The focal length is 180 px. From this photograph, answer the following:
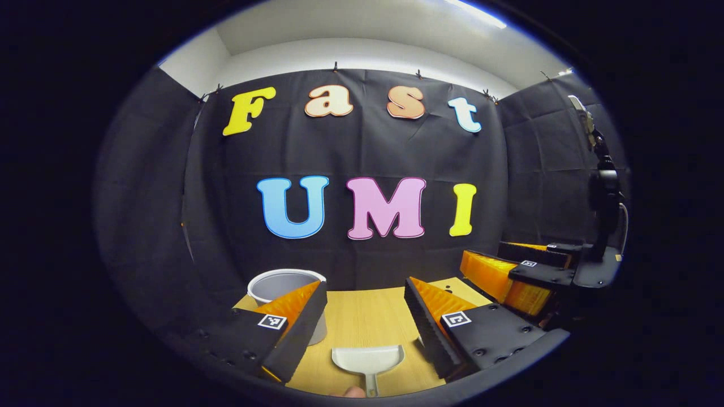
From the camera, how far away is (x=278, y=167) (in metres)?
0.515

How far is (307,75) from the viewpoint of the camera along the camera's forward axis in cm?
45.6

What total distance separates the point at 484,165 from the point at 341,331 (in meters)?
0.840

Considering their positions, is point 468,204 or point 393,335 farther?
point 468,204

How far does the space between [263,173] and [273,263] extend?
353 millimetres

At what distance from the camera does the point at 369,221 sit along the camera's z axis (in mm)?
576

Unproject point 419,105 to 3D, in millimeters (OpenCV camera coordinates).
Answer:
(202, -399, 511)

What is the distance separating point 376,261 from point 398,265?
0.086 meters

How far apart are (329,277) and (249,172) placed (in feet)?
1.611

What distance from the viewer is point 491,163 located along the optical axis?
58.7 centimetres

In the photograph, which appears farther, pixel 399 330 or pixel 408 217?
pixel 408 217

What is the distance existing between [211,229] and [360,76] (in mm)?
811

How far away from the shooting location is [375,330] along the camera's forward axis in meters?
0.419

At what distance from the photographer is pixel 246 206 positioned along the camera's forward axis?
520 millimetres

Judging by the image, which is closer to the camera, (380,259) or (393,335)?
(393,335)

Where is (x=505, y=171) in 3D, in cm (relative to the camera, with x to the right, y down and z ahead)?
(63.5, -17.7, 59.6)

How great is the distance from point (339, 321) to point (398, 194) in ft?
1.647

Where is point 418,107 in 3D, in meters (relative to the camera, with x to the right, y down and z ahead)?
(0.199, -0.391, 0.513)

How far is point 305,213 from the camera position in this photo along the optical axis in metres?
0.548

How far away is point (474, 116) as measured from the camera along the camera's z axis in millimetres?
541

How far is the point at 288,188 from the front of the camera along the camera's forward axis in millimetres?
531
